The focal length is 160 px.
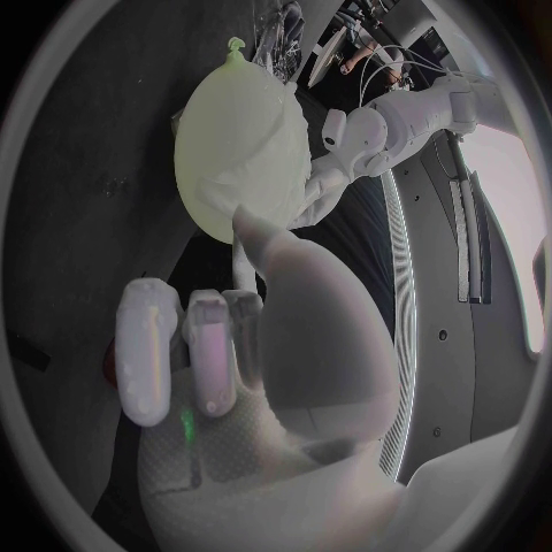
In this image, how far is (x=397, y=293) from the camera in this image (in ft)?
4.12

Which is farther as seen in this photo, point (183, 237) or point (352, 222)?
point (352, 222)

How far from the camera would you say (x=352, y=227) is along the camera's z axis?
1.22 meters

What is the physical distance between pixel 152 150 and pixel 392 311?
1730 mm

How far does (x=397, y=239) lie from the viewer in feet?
4.87

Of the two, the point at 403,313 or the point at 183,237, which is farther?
the point at 403,313

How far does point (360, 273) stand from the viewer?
111.2 centimetres

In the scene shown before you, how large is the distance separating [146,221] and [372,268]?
1483 mm

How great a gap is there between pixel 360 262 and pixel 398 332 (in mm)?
645

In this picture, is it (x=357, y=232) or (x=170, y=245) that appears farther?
(x=357, y=232)

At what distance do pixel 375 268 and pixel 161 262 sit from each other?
1514mm

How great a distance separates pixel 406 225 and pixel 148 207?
7.282ft

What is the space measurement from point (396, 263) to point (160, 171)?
1.96 m

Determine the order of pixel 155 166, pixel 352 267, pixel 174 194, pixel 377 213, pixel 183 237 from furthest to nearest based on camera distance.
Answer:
pixel 377 213 > pixel 352 267 > pixel 183 237 > pixel 174 194 > pixel 155 166

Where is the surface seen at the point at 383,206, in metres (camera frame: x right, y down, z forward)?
(1.529, -0.761, 1.725)

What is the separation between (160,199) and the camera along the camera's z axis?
161 mm

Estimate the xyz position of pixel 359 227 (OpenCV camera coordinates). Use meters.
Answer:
(0.806, -0.359, 1.273)

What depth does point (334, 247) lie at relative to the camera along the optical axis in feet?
3.42

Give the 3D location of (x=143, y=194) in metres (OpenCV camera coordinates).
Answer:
(-0.140, -0.071, 0.126)

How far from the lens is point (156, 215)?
17.0 centimetres

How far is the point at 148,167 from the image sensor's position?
116 mm

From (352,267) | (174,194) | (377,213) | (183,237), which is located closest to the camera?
(174,194)

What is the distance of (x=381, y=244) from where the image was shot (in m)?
1.40
